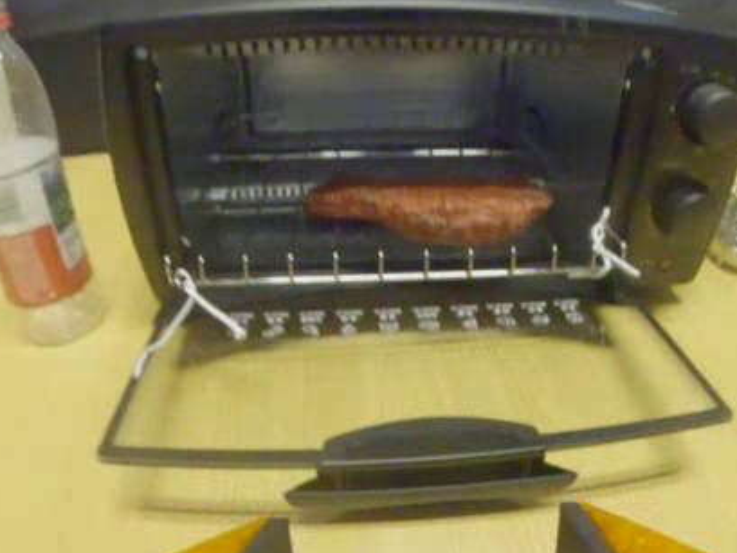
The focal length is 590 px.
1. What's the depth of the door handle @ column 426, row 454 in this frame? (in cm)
Roughly 21.0 centimeters.
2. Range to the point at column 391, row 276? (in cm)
Roughly 33.6 centimeters.
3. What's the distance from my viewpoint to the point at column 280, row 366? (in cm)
Roughly 31.6 centimeters.
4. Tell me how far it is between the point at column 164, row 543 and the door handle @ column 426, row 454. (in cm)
Roughly 12.5 centimeters.
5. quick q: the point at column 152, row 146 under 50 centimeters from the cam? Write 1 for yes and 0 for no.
1
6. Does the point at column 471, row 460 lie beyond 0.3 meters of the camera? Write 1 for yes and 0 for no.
0
